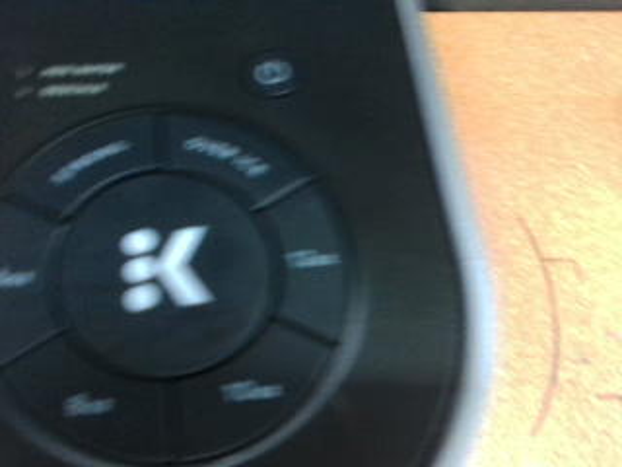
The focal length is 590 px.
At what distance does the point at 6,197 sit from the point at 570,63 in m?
0.505

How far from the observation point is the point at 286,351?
0.101 metres

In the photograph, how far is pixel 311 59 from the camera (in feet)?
0.413

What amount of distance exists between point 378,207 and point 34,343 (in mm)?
65

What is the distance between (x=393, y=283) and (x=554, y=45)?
1.582 ft

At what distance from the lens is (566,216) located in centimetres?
45.9

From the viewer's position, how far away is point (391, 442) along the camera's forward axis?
98 millimetres

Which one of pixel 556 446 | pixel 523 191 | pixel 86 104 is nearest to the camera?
pixel 86 104

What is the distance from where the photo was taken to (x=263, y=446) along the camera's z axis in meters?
0.096

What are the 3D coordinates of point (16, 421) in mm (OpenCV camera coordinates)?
(-48, 30, 95)

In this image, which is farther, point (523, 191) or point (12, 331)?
point (523, 191)

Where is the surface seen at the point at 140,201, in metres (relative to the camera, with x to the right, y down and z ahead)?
(-0.033, -0.006, 0.110)

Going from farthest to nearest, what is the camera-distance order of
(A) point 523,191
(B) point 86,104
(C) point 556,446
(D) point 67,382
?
(A) point 523,191, (C) point 556,446, (B) point 86,104, (D) point 67,382

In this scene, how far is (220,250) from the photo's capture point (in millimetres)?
107

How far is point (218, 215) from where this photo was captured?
4.33 inches

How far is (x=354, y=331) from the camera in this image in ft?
0.341

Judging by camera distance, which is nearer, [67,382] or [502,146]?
[67,382]

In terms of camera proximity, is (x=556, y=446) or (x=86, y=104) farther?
(x=556, y=446)

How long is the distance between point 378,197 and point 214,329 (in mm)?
40

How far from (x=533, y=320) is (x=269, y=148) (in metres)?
0.359

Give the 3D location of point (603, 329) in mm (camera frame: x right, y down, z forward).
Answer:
(202, 69, 428)

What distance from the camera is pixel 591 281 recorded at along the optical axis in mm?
441
